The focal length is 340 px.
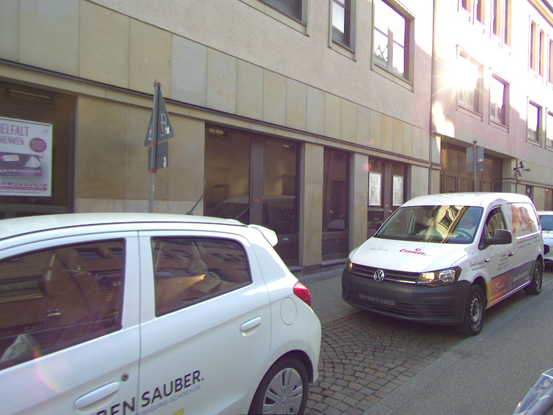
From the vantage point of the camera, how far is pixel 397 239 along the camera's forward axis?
4928 millimetres

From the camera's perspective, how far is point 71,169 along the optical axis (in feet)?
14.5

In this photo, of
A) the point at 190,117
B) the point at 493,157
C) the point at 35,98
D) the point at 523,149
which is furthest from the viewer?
the point at 523,149

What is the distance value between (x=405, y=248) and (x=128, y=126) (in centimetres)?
410

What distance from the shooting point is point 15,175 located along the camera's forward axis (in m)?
4.03

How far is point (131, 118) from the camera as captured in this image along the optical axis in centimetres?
478

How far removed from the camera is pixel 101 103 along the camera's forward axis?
4.53m

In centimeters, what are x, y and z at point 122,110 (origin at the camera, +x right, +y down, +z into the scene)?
(-211, -128, 468)

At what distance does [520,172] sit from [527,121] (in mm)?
2689

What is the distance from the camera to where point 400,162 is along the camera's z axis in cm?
1019

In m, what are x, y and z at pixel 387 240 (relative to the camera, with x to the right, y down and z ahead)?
(1.60, 0.46, 4.95)

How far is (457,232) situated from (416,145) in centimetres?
578

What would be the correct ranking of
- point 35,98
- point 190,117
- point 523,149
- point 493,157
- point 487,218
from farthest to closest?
point 523,149
point 493,157
point 190,117
point 487,218
point 35,98

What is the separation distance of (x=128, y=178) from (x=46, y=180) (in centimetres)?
94

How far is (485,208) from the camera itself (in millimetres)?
4816

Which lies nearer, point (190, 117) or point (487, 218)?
point (487, 218)

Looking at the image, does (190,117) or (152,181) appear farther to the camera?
(190,117)

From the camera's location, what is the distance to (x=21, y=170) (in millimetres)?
4079

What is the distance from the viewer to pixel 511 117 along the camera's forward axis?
51.2ft

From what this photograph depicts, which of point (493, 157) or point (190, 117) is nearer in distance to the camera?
point (190, 117)

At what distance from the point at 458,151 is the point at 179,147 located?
1200cm

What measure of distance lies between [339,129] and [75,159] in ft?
18.1

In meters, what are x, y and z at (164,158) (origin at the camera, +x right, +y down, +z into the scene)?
(-1.67, -0.71, 5.11)
